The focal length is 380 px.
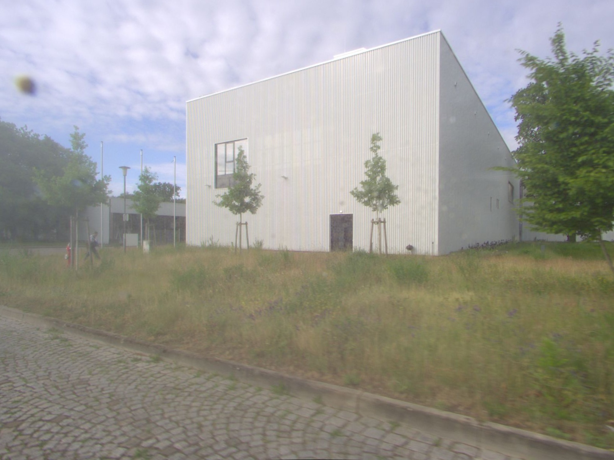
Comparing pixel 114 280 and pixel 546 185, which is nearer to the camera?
pixel 546 185

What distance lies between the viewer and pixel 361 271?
31.1ft

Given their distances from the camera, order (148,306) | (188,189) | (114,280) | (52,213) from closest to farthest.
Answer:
(148,306) < (114,280) < (188,189) < (52,213)

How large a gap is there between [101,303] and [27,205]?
136 ft

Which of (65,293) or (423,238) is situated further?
(423,238)

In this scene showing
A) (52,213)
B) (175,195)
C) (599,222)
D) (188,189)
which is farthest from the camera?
(52,213)

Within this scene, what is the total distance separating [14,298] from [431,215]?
22.2m

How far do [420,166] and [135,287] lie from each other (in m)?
20.4

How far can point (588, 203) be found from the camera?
20.3 ft

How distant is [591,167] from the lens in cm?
628

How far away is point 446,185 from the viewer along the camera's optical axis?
2633cm

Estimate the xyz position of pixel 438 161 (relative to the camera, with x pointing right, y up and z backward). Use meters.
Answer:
(8.65, 4.32, -24.65)

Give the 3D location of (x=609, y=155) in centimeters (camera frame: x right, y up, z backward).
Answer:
(472, 112, -583)

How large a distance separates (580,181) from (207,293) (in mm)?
7562

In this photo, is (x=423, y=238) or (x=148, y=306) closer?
(x=148, y=306)

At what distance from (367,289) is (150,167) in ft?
75.4

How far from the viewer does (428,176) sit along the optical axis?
82.0 feet

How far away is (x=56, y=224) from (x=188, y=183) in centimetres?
2516

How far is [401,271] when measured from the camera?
910 centimetres

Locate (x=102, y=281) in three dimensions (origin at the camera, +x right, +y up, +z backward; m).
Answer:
(-5.91, -1.43, -10.96)

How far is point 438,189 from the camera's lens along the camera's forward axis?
80.8 feet

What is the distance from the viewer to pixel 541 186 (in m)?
7.13

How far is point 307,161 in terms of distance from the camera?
100.0 ft
